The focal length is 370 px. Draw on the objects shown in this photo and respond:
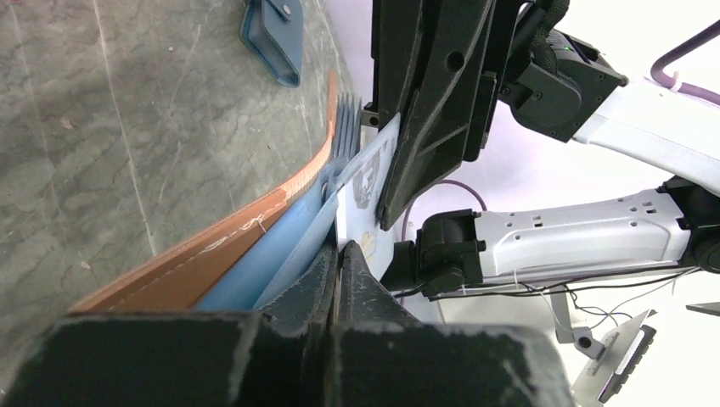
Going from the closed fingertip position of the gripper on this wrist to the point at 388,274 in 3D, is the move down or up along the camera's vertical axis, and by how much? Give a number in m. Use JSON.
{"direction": "down", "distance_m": 0.066}

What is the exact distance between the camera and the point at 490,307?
1041 millimetres

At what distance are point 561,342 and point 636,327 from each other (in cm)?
21.7

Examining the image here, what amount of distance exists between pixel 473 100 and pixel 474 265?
0.864 feet

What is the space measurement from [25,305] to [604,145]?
37.3cm

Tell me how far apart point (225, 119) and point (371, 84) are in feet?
1.310

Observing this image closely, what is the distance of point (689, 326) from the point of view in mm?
727

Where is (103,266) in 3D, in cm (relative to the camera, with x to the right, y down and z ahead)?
(-12.5, 3.0, 17.7)

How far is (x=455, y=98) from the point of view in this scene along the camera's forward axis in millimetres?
186

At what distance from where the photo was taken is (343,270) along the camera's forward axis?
10.8 centimetres

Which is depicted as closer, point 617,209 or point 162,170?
point 162,170

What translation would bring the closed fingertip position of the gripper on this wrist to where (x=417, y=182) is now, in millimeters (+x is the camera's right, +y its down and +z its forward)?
(36, -29, 39)

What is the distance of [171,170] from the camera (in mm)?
226

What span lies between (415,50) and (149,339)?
16.2 cm

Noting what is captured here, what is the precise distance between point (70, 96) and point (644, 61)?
0.691 meters

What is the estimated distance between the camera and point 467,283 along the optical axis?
425 mm

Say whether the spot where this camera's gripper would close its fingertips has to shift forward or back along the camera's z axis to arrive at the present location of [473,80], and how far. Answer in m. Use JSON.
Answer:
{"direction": "forward", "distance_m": 0.031}

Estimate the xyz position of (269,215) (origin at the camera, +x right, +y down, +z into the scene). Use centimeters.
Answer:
(-2.6, 0.3, 10.7)

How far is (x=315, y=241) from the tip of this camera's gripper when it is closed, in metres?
0.036

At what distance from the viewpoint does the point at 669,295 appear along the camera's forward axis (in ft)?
2.325

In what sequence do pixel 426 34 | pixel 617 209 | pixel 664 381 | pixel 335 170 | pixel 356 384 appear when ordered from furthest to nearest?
pixel 664 381 > pixel 617 209 > pixel 426 34 > pixel 335 170 > pixel 356 384

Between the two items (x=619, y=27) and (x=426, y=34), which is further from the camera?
(x=619, y=27)

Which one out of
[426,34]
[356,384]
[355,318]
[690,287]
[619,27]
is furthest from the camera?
[690,287]

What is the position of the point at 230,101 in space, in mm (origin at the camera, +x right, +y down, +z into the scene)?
(-104, -84, 295)

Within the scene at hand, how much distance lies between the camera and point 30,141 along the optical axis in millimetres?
159

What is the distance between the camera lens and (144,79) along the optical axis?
0.726ft

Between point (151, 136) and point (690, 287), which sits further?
point (690, 287)
